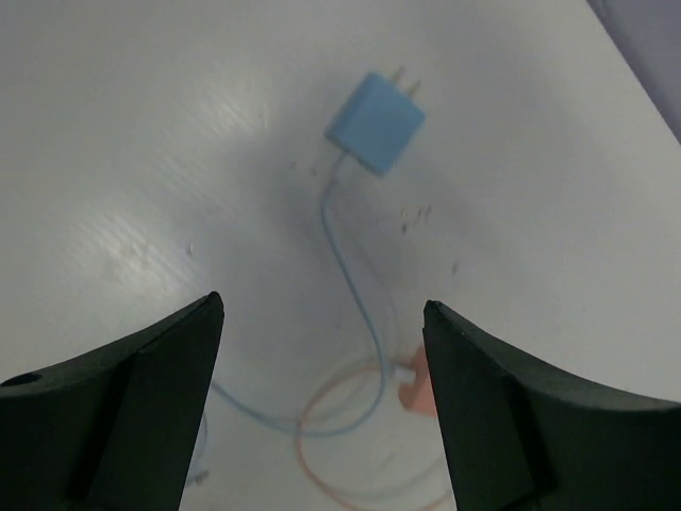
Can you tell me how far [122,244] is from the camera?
0.808 ft

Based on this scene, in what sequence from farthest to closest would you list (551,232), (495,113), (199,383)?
1. (551,232)
2. (495,113)
3. (199,383)

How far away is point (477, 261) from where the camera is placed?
0.287 metres

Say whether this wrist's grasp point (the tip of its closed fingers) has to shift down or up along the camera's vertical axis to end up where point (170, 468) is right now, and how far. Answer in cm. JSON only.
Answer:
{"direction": "down", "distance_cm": 3.6}

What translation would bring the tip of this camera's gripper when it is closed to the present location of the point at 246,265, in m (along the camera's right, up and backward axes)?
(-0.052, 0.013, -0.112)

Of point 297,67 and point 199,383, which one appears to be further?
point 297,67

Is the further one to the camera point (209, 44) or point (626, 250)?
point (626, 250)

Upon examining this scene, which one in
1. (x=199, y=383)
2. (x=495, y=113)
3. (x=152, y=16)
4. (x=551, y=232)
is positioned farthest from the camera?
(x=551, y=232)

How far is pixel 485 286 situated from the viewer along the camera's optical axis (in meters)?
0.293

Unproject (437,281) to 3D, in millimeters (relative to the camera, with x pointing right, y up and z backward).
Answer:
(68, -16, -286)

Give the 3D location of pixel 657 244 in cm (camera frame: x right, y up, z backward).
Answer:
(23.8, 1.0, -30.8)

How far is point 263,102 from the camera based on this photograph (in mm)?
240

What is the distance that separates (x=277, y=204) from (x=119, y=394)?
185mm

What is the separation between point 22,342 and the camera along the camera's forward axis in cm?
25.1

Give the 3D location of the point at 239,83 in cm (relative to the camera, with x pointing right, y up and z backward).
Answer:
(-5.6, 9.9, -23.5)

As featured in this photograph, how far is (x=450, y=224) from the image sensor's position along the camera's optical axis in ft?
0.909

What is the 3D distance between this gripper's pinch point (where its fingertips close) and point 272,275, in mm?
122

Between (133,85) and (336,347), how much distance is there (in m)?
0.201

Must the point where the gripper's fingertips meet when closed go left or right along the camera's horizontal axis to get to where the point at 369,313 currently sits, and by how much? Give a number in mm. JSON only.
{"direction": "right", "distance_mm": 27}

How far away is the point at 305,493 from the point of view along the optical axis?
31.3 cm

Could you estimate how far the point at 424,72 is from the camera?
9.84 inches

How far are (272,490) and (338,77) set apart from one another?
0.951 feet

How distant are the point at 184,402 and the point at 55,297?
18.5 cm

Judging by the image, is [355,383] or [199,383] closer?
[199,383]

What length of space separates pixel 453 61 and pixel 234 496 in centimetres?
33.3

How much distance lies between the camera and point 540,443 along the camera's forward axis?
64 millimetres

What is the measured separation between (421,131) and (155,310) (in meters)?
0.200
